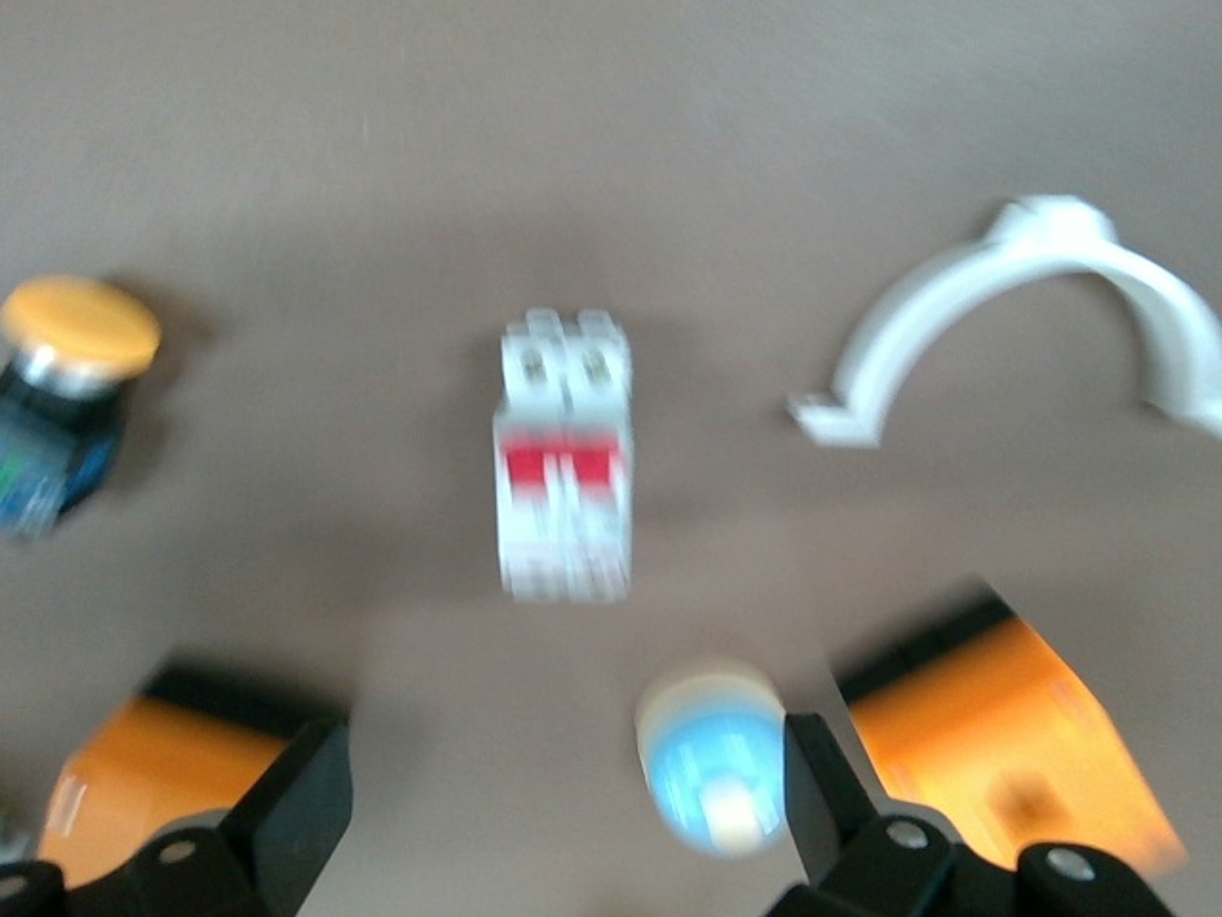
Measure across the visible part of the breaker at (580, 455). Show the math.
True span ~ 3.6 cm
Opposite edges: (495, 455), (631, 455)
Span in the image = 631 - 495 = 136 px
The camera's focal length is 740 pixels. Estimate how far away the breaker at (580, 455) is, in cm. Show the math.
Distance from the camera = focal length * true span / span in the image = 740 * 3.6 / 136 = 19.6 cm
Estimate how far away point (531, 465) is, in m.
0.197
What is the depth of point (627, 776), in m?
0.320
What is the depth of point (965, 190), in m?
0.234
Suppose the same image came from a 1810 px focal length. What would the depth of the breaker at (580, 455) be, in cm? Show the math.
Distance from the camera = focal length * true span / span in the image = 1810 * 3.6 / 136 = 47.9 cm
